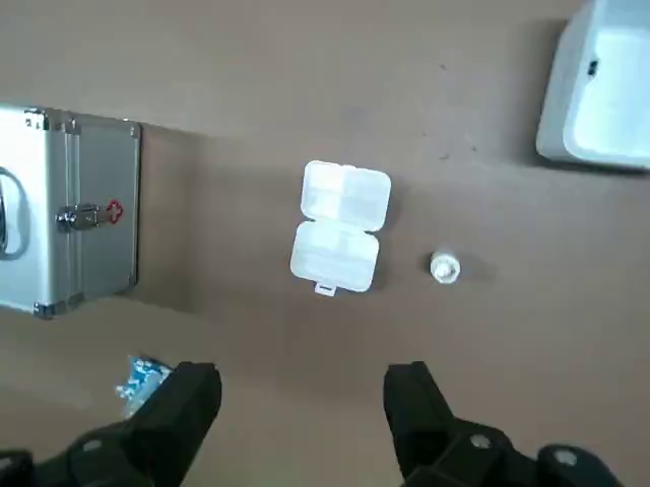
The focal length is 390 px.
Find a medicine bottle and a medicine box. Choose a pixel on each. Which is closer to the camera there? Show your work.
Medicine bottle: pixel (444, 266), depth ≈ 45.4 cm
Medicine box: pixel (340, 236), depth ≈ 50.8 cm
Comparison: 45.4 < 50.8
Closer: medicine bottle
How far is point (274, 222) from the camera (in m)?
0.541
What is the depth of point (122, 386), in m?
0.662
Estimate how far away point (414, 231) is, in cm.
49.8
